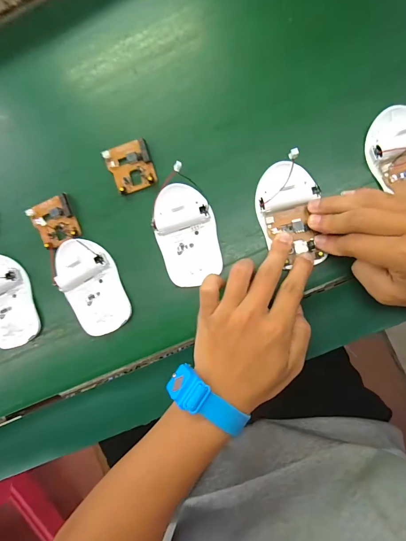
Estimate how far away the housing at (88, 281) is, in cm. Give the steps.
Endpoints: (71, 239), (111, 333)
Physical size ≈ 10.1 cm
Apparent size = √((111 - 71)² + (333 - 239)²) = 102 px
Focal length ≈ 320 px
Distance from the camera = focal length · physical size / apparent size = 320 · 10.1 / 102 = 31.7 cm
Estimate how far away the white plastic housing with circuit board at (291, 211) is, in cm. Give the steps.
Endpoints: (295, 148), (315, 265)
Physical size ≈ 10.9 cm
Apparent size = √((315 - 295)² + (265 - 148)²) = 119 px
Distance from the camera = focal length · physical size / apparent size = 320 · 10.9 / 119 = 29.3 cm
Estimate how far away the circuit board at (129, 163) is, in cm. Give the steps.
Endpoints: (121, 144), (138, 191)
Physical size ≈ 5.0 cm
Apparent size = √((138 - 121)² + (191 - 144)²) = 50 px
Distance from the camera = focal length · physical size / apparent size = 320 · 5.0 / 50 = 32.0 cm
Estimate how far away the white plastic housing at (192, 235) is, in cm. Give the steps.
Endpoints: (176, 182), (195, 287)
Physical size ≈ 10.2 cm
Apparent size = √((195 - 176)² + (287 - 182)²) = 107 px
Distance from the camera = focal length · physical size / apparent size = 320 · 10.2 / 107 = 30.5 cm
